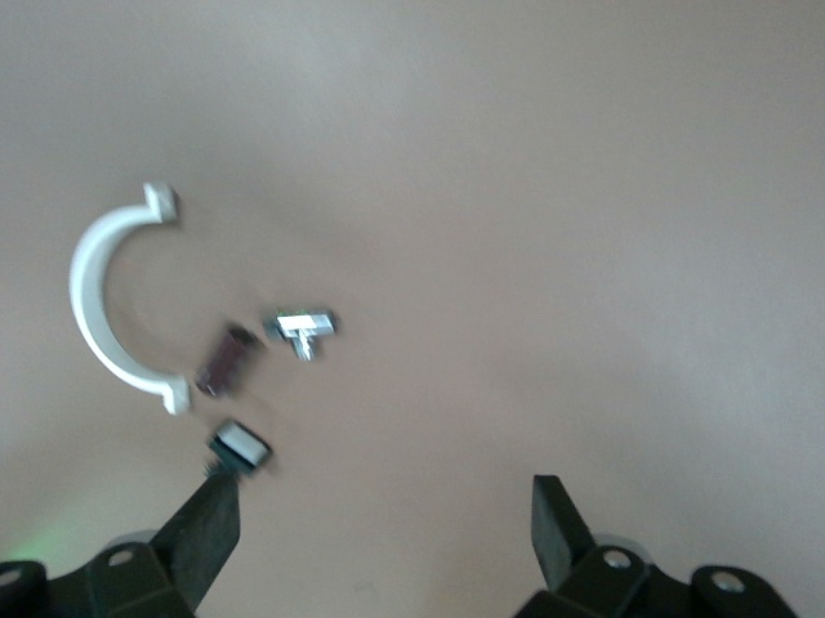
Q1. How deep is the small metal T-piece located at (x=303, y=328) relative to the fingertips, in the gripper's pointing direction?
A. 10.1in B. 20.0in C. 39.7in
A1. A

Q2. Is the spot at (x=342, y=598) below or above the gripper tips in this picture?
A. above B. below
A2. B

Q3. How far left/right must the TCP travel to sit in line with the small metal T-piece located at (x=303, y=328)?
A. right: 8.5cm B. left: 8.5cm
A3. B

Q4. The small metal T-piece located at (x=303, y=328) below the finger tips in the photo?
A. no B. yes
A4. A

